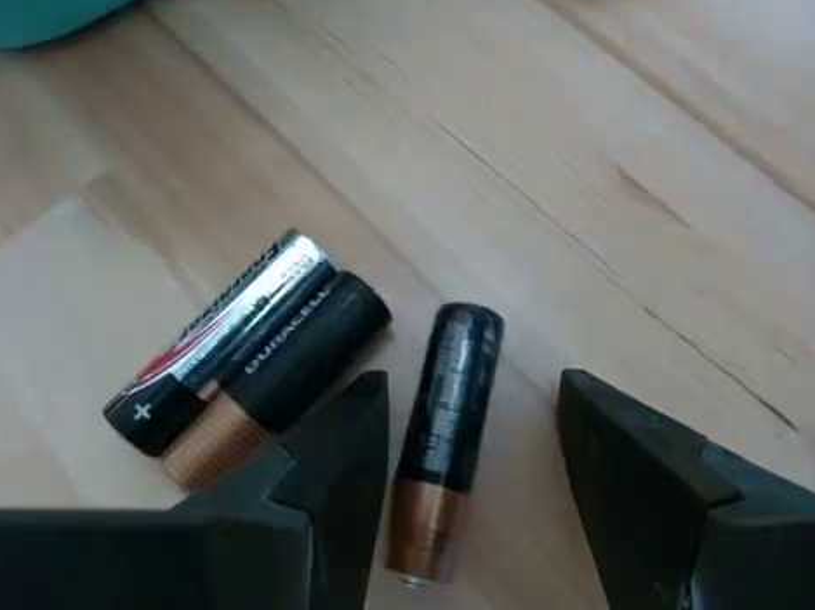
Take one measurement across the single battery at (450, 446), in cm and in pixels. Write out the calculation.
Actual size ~ 1.4 cm
Edge pixels: (405, 435), (479, 453)
Apparent size = sqrt((479 - 405)**2 + (453 - 435)**2) = 76 px
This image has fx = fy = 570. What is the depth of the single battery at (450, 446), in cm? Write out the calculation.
Depth = focal length * actual size / apparent size = 570 * 1.4 / 76 = 10.5 cm
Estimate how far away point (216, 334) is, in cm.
10.3
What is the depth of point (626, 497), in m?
0.078
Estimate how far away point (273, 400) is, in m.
0.101
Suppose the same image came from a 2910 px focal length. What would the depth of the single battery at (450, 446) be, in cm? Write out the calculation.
Depth = focal length * actual size / apparent size = 2910 * 1.4 / 76 = 53.6 cm
